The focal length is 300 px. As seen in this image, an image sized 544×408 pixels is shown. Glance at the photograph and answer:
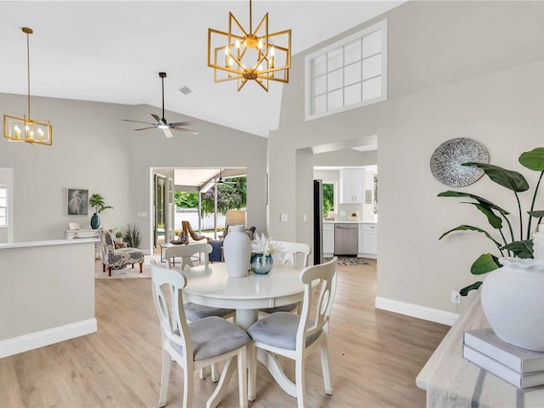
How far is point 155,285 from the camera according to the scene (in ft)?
5.98

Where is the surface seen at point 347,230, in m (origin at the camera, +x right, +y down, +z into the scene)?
(1.82, 0.64, 7.43)

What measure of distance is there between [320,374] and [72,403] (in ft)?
5.55

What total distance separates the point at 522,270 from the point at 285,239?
13.5 feet

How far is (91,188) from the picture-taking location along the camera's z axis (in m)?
7.27

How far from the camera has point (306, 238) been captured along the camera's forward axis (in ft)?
16.2

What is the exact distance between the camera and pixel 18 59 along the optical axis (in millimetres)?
4757

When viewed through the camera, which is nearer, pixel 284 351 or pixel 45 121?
pixel 284 351

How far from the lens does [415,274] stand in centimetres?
347

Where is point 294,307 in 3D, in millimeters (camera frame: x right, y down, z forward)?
(188, 872, 2560)

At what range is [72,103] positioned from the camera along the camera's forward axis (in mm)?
7028

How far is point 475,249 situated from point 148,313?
11.9ft

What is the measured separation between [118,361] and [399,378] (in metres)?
2.20

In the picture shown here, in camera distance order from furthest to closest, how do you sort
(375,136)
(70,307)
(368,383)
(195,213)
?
(195,213) → (375,136) → (70,307) → (368,383)

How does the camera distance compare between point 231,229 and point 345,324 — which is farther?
point 345,324

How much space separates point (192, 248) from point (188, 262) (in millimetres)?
188

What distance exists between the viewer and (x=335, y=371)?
7.68 ft

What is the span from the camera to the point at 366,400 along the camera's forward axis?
6.53ft

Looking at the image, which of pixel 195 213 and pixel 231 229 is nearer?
pixel 231 229

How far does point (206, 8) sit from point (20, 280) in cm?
346

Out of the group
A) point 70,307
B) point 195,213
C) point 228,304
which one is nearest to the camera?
point 228,304

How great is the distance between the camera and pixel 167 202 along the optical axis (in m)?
9.08

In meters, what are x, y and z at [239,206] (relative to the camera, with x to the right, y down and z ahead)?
(-1.14, 0.09, 10.83)
